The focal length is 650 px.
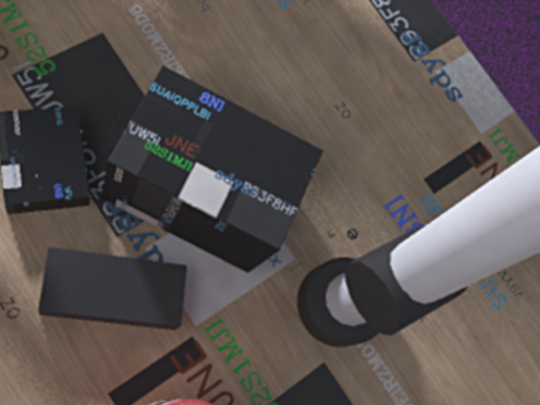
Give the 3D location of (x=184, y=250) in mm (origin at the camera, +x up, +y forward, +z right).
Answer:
(-45, 606, -81)

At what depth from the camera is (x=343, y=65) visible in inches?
28.37

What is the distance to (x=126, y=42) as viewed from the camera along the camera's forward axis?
2.137 ft

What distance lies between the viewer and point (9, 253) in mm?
557

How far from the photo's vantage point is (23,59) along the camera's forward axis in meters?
0.614

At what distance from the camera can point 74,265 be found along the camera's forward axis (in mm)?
538

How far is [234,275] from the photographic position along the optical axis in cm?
61.4

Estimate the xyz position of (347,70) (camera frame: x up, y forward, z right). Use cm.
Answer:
(14.3, 72.0, 8.3)

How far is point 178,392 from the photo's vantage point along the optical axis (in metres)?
0.567

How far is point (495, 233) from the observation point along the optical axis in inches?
14.51

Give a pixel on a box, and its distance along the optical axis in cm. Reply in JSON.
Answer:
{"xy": [42, 159], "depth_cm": 56.2}
